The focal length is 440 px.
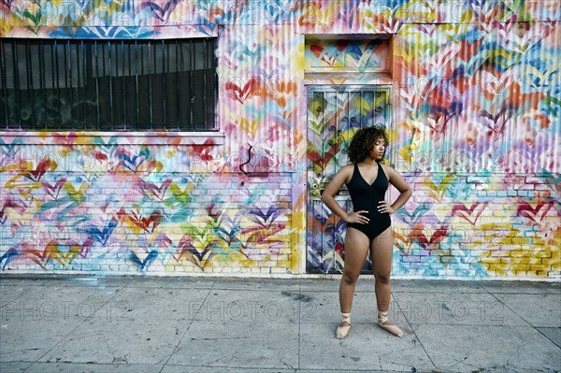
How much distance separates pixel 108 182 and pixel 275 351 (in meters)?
3.28

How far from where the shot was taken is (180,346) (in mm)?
3812

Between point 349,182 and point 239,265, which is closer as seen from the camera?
point 349,182

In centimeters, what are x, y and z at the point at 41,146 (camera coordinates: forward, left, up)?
(573, 309, 52)

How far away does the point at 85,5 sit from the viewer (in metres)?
5.59

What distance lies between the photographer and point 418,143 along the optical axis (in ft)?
18.3

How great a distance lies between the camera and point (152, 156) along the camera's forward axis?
18.7ft

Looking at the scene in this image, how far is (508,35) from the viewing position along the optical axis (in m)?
5.45

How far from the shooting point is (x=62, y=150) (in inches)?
226

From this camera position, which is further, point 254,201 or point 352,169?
point 254,201

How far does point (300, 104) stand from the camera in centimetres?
558

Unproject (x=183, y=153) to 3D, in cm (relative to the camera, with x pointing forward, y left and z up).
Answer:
(567, 124, 42)

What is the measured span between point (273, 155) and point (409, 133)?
1.73 meters

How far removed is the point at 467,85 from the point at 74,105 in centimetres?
503

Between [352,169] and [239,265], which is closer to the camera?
[352,169]

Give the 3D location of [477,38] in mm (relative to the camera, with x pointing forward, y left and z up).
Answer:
(5465, -2426, 1821)

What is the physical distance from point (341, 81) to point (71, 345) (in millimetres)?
4111

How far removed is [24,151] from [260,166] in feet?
10.1

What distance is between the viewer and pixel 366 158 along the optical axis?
13.0 ft

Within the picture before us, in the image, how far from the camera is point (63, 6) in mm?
5602

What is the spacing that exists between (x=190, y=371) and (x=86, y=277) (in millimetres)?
2972
